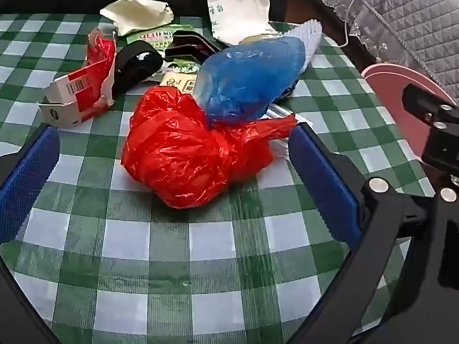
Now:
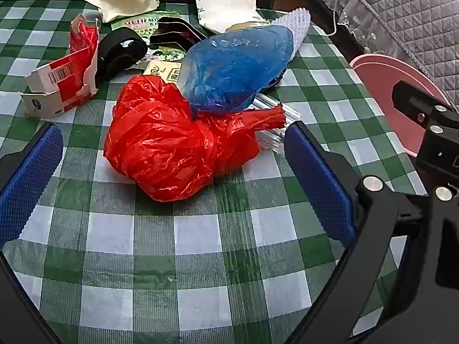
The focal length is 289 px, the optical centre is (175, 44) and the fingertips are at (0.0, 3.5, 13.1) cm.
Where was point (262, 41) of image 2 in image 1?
[275, 53]
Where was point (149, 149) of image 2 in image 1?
[167, 157]
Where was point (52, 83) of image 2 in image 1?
[70, 94]
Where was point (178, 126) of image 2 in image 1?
[194, 135]
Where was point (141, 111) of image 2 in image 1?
[158, 121]
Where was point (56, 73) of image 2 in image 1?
[74, 84]
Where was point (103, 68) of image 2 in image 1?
[120, 79]
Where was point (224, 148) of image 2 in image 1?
[238, 156]
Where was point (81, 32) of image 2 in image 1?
[98, 45]
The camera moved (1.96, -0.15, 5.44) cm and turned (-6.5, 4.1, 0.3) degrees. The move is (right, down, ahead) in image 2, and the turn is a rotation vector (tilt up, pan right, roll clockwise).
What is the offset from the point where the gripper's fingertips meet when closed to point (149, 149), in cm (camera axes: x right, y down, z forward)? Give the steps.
Same point in image 1: (167, 157)
Lens distortion: too large to triangulate
Depth by eye ~ 16.5 cm
Right of the camera ~ -1.5 cm
Down from the camera ~ 6.4 cm
Offset = (right, down, depth) - fingertips = (-1.5, 6.4, 16.5) - (0.0, 3.5, 13.1) = (-1.5, 2.9, 3.4) cm
Would closing now pinch that exact spot? no
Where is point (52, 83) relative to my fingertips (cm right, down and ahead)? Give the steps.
Same point in image 1: (70, 94)
Lens distortion: too large to triangulate
Depth by eye ~ 22.5 cm
Right of the camera ~ -10.3 cm
Down from the camera ~ 3.3 cm
Offset = (right, down, depth) - fingertips = (-10.3, 3.3, 22.5) - (0.0, 3.5, 13.1) = (-10.3, -0.2, 9.4) cm
Would closing now pinch that exact spot? no
